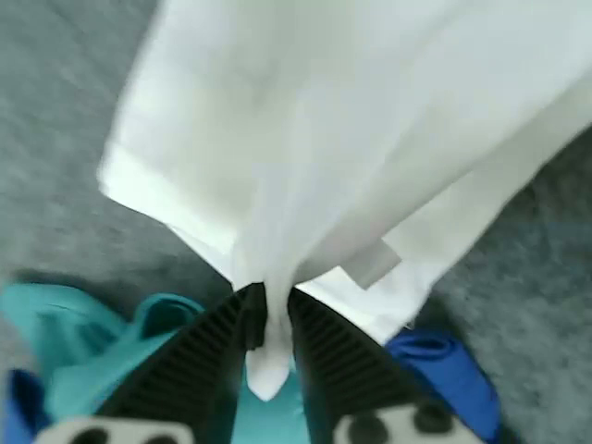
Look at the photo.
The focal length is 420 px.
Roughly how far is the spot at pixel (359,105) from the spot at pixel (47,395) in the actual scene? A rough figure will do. Somewhere around 0.18m.
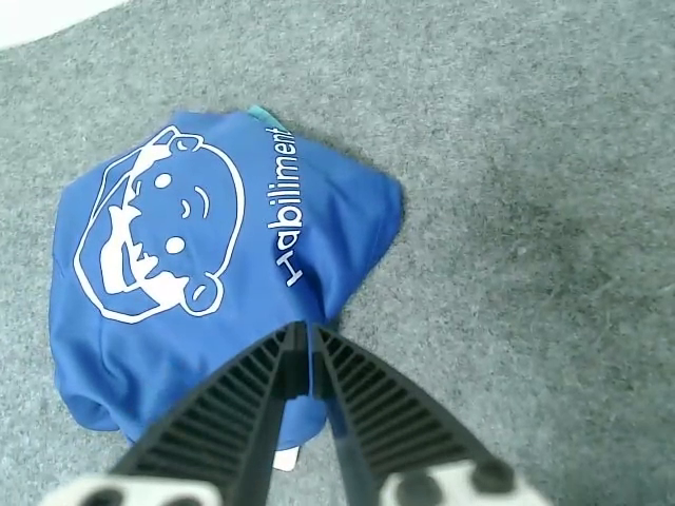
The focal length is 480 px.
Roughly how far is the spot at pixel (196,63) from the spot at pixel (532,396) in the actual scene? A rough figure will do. Somewhere around 0.36m.
